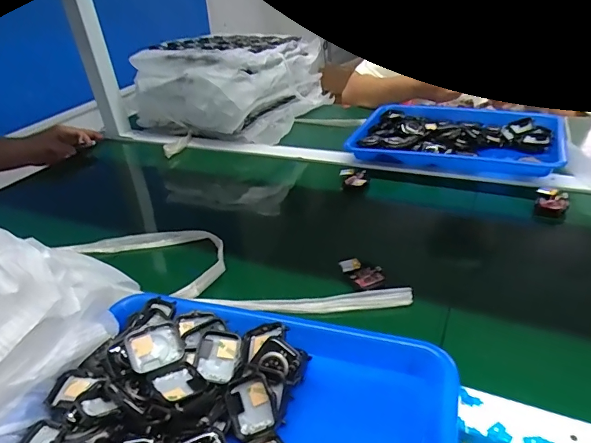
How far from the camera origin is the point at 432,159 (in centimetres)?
67.7

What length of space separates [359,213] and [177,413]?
2.23m

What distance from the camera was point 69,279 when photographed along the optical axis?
392 millimetres

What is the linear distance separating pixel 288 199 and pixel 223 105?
1.73 m

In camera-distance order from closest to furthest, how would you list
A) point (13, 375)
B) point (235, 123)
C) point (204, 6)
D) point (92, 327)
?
1. point (13, 375)
2. point (92, 327)
3. point (235, 123)
4. point (204, 6)

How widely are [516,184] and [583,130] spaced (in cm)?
34.9

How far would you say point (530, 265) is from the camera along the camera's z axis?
107.7cm

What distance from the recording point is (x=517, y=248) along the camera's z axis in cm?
107.8

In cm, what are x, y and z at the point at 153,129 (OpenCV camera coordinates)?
(-30.6, -19.8, 92.5)

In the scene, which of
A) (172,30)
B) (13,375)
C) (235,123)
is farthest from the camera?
(172,30)

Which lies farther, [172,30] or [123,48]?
[172,30]

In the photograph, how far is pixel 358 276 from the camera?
1.595ft

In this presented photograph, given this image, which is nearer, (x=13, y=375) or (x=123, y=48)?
(x=13, y=375)

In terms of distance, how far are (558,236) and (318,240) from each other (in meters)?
1.61

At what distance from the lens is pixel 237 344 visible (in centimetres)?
37.2

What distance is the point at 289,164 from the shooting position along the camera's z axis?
0.99 m

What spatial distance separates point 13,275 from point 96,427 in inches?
5.16

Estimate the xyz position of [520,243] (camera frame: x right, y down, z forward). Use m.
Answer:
(0.558, 0.054, 1.070)

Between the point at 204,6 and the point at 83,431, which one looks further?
the point at 204,6

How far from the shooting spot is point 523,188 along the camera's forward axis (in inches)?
25.60

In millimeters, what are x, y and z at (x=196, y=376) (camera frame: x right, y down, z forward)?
(-80, 126, 350)

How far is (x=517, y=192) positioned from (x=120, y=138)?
2.556ft

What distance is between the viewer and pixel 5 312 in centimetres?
32.6
